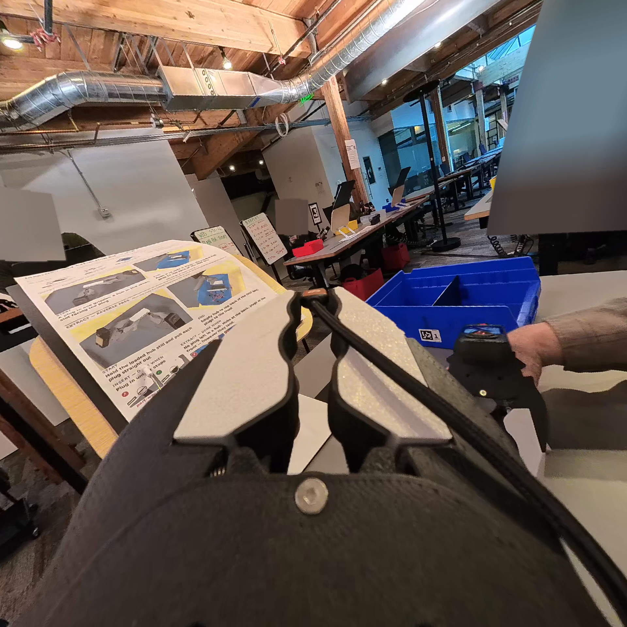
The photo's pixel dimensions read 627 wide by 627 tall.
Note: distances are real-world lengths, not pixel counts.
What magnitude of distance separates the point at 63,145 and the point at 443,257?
478.6 cm

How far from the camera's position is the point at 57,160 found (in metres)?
3.319

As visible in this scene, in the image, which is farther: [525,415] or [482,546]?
[525,415]

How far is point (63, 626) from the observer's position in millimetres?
36

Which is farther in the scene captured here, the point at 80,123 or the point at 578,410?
the point at 80,123

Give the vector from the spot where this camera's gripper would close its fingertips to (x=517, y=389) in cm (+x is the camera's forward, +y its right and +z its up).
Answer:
(13.4, 21.4, -9.0)

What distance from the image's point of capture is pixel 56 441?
192.1 cm

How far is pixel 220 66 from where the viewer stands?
12.750ft

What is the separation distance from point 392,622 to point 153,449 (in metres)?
0.054

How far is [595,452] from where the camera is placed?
11.20 inches

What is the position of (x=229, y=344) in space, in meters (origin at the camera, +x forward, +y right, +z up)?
(0.091, -0.029, -0.011)

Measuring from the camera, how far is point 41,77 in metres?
2.739

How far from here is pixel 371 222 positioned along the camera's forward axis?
10.182ft

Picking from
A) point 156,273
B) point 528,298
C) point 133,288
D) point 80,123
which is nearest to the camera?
point 133,288

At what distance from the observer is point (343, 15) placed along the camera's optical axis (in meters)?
3.418

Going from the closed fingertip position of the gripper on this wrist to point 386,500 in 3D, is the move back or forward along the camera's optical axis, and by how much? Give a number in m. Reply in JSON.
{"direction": "back", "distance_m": 0.094}

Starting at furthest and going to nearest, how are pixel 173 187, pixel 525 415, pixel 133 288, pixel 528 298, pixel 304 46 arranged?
pixel 173 187 → pixel 304 46 → pixel 528 298 → pixel 133 288 → pixel 525 415

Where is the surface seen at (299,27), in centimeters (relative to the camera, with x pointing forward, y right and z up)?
(357.0, -18.4, 388.0)

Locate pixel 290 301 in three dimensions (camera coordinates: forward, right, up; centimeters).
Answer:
(11.3, -1.0, 0.5)

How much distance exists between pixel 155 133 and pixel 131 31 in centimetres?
186.1

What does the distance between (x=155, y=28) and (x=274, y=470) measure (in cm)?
376.7

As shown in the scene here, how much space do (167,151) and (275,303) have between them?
538.2 cm

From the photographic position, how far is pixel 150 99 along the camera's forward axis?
2681mm

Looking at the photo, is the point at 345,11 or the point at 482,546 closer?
the point at 482,546

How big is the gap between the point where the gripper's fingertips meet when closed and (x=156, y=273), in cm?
40.8

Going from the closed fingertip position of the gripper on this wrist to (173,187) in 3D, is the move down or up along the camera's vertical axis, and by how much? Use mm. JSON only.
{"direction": "up", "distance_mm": 2036}

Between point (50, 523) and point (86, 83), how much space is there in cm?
335.7
